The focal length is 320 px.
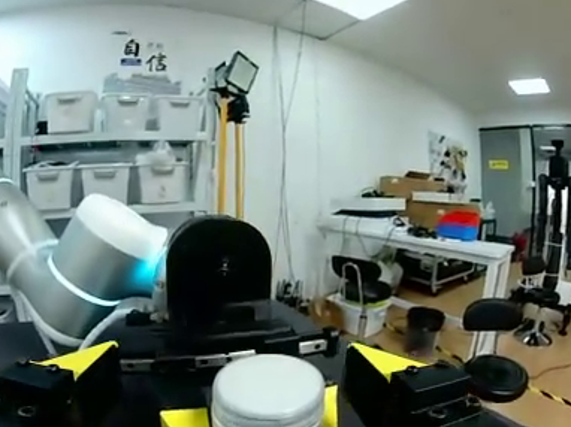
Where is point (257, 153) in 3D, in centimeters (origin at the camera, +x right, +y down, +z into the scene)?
(-21.1, -48.2, 246.9)

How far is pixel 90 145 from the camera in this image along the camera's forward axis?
174.5 cm

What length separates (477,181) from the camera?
4.660 m

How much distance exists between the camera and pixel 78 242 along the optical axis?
256mm

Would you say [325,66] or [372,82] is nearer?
[325,66]

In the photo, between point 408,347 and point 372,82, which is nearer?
point 408,347

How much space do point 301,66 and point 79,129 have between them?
1998 mm

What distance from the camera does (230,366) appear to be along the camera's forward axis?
0.104 m

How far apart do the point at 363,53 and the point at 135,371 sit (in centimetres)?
356.9

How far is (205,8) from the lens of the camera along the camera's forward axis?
213.8cm

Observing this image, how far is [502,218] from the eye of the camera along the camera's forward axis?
4412 millimetres

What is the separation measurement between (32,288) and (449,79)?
14.641 ft

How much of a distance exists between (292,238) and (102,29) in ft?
7.562

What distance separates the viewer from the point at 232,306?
18.6 cm

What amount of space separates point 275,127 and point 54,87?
176.2cm

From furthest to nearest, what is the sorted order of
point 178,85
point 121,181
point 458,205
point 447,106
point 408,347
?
point 447,106
point 458,205
point 178,85
point 408,347
point 121,181

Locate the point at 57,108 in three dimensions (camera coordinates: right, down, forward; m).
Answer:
(-1.158, -0.592, 1.270)

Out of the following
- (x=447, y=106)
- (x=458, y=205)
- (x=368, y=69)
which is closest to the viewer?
(x=458, y=205)

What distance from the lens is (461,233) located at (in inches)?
68.04

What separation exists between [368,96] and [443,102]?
5.617 feet

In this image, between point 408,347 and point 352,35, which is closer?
point 408,347

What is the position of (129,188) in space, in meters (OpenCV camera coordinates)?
(-0.840, -0.147, 1.561)

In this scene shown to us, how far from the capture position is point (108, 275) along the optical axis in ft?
0.878
